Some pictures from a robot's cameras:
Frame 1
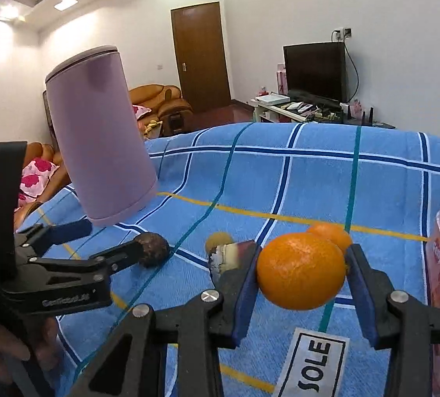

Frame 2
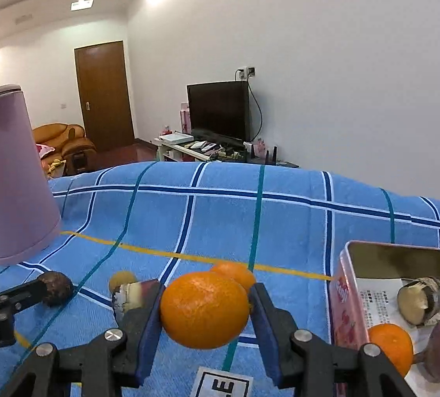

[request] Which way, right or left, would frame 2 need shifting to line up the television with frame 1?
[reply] right
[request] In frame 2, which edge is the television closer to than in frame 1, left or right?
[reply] left
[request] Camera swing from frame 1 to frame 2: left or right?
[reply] right
